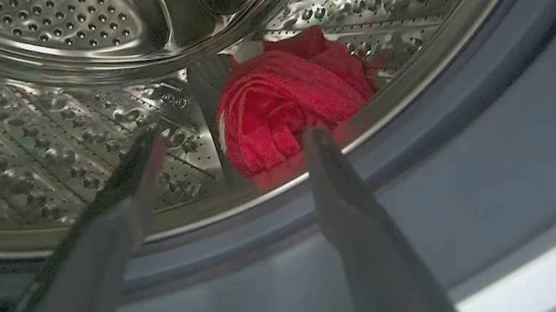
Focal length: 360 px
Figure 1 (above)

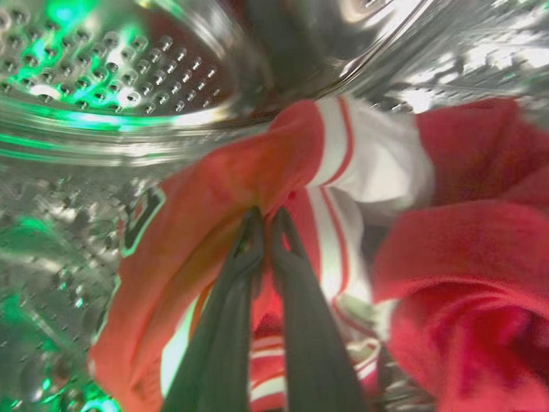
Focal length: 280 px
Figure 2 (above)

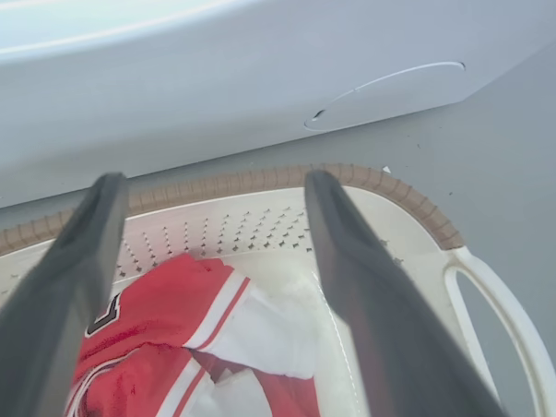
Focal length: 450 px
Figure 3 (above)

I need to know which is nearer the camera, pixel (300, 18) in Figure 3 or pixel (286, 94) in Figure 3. That would be pixel (300, 18) in Figure 3.
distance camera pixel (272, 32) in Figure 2 That's 25.3 cm.
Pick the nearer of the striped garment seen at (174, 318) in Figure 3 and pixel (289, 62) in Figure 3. Pixel (289, 62) in Figure 3, it seems.
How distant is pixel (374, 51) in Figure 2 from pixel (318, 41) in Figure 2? Just about 6.3 cm.
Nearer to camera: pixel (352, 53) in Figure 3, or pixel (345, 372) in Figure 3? Pixel (352, 53) in Figure 3 is closer to the camera.
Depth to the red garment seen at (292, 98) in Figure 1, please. Somewhere near 25.3 cm.
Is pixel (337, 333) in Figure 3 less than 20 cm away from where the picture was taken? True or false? false
